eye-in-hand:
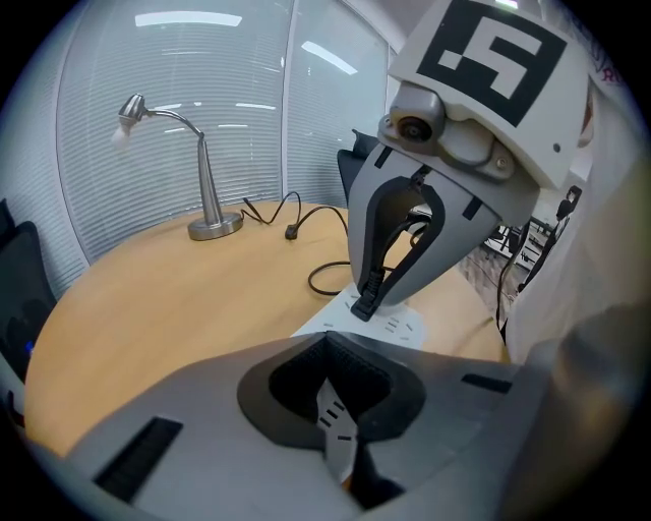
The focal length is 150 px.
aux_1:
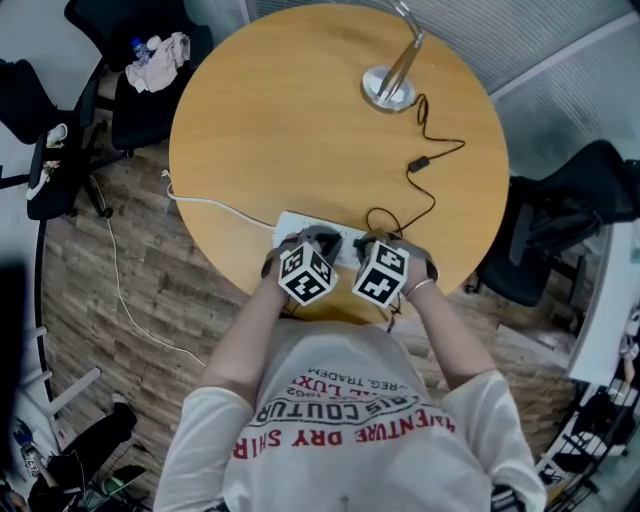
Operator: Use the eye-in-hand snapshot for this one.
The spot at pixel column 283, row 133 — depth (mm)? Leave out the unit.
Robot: 684
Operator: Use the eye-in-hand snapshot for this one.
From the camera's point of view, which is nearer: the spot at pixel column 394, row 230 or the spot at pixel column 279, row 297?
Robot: spot at pixel column 394, row 230
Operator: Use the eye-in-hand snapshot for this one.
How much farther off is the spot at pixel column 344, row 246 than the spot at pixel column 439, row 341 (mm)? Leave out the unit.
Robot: 180
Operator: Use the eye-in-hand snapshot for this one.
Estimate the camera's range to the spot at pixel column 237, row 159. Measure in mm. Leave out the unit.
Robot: 609
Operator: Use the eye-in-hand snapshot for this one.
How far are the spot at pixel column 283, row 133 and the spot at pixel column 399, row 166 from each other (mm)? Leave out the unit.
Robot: 902
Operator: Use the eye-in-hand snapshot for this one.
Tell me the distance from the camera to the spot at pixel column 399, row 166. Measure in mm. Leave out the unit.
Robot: 82
